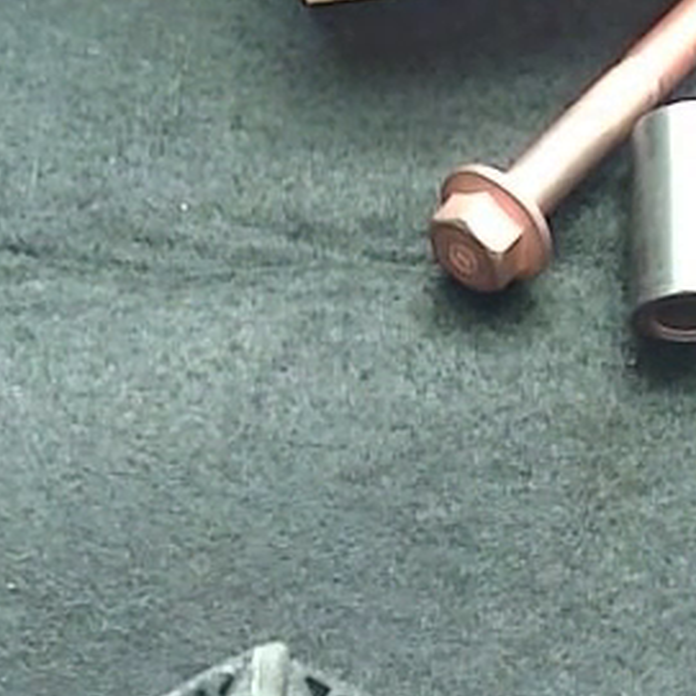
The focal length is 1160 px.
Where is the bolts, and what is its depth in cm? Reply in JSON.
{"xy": [602, 116], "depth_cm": 17.8}
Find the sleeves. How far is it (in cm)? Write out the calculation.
Position in the image: (687, 222)
Edge pixels: (681, 101), (691, 344)
Size in the image = √((691 − 681)² + (344 − 101)²) = 243 px
True size ≈ 3.6 cm
Distance from the camera = focal length × true size ÷ size in the image = 1160 × 3.6 ÷ 243 = 17.2 cm
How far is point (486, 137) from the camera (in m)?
0.19
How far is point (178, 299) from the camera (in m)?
0.17
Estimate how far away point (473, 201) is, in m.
0.17
